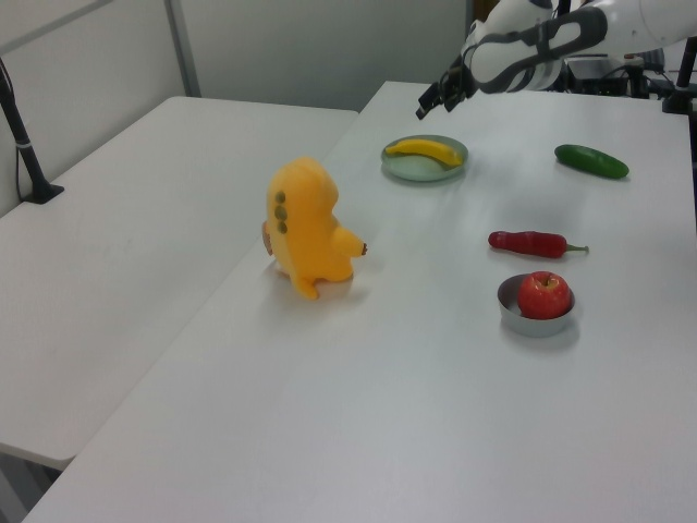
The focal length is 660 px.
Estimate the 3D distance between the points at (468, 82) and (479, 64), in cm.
17.5
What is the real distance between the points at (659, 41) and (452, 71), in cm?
43.4
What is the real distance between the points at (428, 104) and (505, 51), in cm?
27.0
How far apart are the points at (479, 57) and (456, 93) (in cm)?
22.4
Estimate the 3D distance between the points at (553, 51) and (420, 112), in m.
0.394
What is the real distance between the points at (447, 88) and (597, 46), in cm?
38.4
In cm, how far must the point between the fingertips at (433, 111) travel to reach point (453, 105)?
4.8
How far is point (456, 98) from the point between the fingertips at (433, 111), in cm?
5.7
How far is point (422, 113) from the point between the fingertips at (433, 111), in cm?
5.8
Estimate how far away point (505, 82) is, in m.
1.146
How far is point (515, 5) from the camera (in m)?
1.184
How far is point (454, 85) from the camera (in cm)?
135.3
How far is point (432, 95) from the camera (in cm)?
136.5
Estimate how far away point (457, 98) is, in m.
1.460
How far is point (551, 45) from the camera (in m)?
1.066
